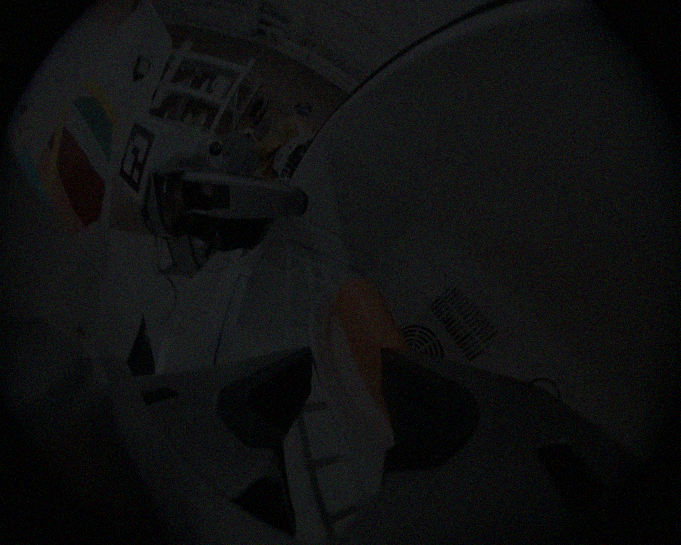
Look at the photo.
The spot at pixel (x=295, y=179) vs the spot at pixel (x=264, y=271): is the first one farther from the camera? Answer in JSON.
{"value": false}

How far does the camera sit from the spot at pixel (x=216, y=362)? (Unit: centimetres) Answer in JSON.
{"value_cm": 28.2}

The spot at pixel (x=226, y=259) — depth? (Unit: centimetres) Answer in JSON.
{"value_cm": 151.2}

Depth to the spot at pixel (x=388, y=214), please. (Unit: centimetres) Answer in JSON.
{"value_cm": 24.2}

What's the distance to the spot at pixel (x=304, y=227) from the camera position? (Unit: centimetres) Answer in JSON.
{"value_cm": 22.5}

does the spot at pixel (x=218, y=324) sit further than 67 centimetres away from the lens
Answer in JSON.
{"value": false}

